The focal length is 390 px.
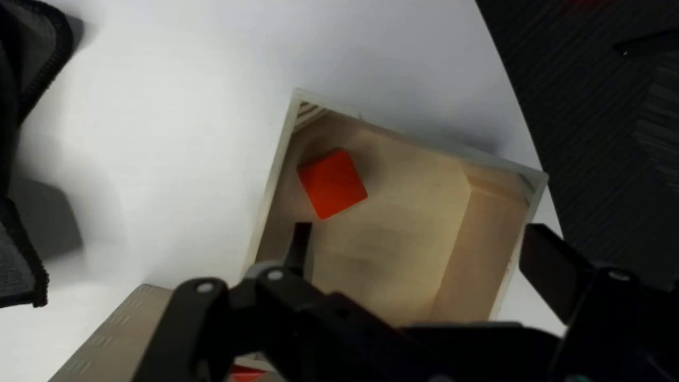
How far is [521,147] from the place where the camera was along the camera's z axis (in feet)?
0.835

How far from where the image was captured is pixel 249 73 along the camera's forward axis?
0.736 ft

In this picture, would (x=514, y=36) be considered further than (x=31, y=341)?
Yes

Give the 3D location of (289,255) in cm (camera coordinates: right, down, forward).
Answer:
(-1.8, 2.1, 13.0)

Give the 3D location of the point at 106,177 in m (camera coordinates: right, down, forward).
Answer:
(-0.134, -0.009, 0.222)

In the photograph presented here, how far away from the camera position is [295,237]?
141 mm

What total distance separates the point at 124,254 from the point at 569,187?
3.786 ft

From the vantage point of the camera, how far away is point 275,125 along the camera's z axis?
0.231m

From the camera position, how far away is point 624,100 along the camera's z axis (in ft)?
3.515

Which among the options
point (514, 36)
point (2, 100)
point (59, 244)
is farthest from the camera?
point (514, 36)

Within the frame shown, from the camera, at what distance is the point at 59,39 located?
0.197 m

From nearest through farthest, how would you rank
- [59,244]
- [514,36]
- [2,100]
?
[2,100]
[59,244]
[514,36]

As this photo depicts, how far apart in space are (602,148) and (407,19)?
43.24 inches

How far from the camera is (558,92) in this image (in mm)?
1041

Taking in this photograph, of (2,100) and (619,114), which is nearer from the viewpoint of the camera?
(2,100)

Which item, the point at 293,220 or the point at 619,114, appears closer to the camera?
the point at 293,220

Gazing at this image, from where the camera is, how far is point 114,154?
0.221 meters

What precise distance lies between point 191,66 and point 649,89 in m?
1.282

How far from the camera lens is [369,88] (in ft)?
0.771

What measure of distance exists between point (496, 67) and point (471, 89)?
0.021 m

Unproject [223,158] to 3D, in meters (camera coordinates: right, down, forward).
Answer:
(-0.070, -0.020, 0.230)

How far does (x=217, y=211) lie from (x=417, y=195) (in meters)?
0.125

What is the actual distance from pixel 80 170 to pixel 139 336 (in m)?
0.103
